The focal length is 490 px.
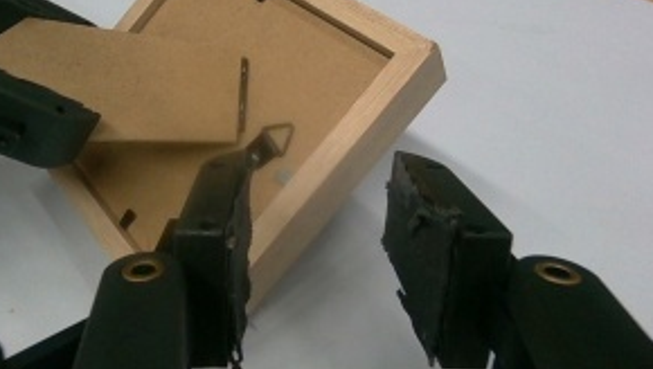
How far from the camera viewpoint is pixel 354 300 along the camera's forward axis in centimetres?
18.3

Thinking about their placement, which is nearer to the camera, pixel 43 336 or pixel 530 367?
pixel 530 367

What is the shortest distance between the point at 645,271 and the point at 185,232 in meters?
0.188

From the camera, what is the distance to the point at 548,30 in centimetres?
29.1

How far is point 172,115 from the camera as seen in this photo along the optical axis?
0.154 metres

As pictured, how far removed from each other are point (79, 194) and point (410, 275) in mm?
130

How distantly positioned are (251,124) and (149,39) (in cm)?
4.5

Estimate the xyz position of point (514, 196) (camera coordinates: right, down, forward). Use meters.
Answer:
(0.078, 0.005, 0.215)

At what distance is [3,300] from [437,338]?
17.1 cm

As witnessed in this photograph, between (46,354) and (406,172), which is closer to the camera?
(46,354)

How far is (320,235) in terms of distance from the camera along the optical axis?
200mm

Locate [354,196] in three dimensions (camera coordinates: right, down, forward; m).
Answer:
(0.011, 0.005, 0.212)

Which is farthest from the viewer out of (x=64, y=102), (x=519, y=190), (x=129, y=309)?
(x=519, y=190)

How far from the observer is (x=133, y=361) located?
52mm

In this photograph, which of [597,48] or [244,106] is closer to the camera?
[244,106]

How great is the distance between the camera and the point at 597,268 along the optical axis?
0.643 ft

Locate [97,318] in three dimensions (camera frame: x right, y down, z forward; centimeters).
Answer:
(-2.8, 1.7, 5.8)

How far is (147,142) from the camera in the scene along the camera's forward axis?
0.495ft

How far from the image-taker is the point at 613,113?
0.817ft

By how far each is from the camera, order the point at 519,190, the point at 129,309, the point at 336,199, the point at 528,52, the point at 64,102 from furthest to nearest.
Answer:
the point at 528,52, the point at 519,190, the point at 336,199, the point at 64,102, the point at 129,309

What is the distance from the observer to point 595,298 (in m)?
0.068

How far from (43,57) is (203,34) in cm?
5.9
